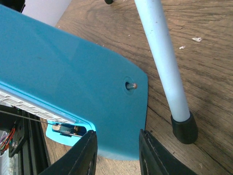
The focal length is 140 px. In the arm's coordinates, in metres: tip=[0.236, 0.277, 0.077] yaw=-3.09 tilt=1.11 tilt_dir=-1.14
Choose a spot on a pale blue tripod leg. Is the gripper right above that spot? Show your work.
Pale blue tripod leg: at (160, 54)
Spot straight below the gripper: (157, 149)
Gap right in the image ≈ 0.042 m
Gap up in the image ≈ 0.042 m
Image right, in the arm's axes = (cos(yaw), sin(yaw)) = (cos(-3.09), sin(-3.09)) = (-0.999, -0.052)
Image up, in the arm's axes = (-sin(yaw), cos(yaw)) = (0.052, -0.999)
Move = gap right × image right + gap up × image up = 0.042 × (-0.999, -0.052) + 0.042 × (0.052, -0.999) = (-0.040, -0.044) m
Target = tip + move = (0.236, 0.277) + (-0.040, -0.044) = (0.196, 0.233) m
Distance to move = √((-0.040)² + (-0.044)²) = 0.059 m
Lined up (within 0.02 m)? 0.059 ≥ 0.02, so no
